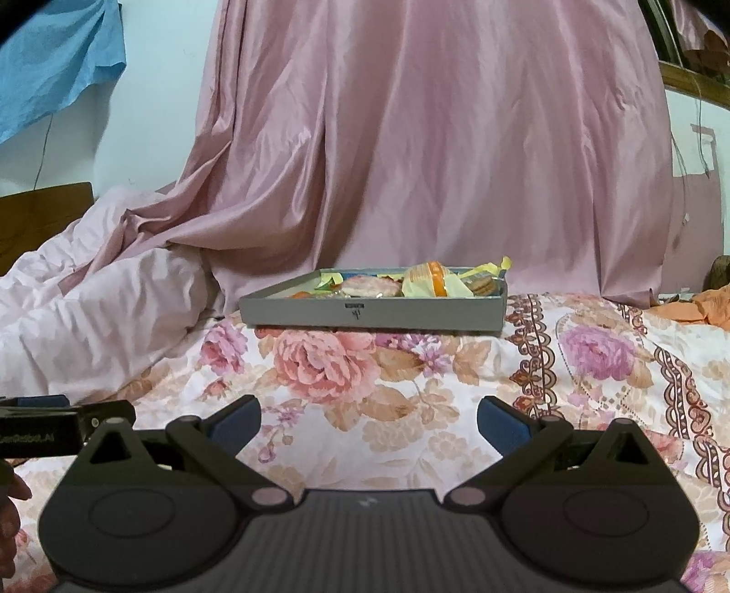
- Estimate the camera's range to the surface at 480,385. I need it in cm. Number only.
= 35.2
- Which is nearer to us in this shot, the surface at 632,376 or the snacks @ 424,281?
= surface at 632,376
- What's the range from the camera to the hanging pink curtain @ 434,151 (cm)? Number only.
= 60.0
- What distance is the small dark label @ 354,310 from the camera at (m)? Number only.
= 0.385
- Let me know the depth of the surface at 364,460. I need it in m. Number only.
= 0.284
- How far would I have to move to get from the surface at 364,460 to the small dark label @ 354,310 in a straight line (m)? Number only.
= 0.170
